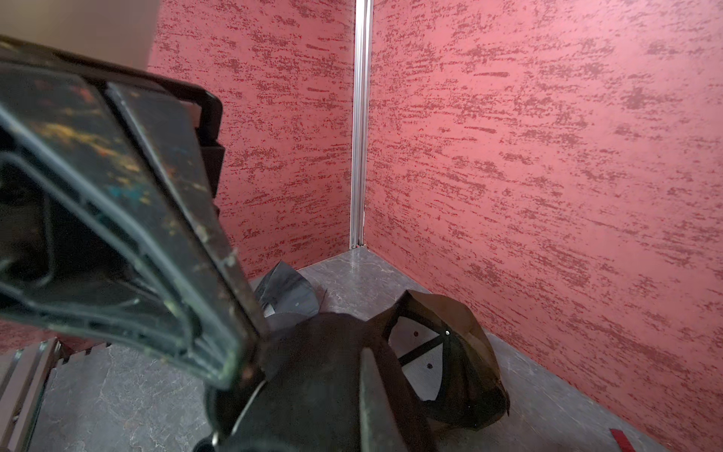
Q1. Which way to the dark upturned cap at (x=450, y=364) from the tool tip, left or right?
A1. right

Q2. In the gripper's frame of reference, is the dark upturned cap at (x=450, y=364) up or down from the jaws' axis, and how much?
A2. down: 32.9 cm

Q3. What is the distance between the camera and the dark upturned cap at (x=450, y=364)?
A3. about 45.5 cm

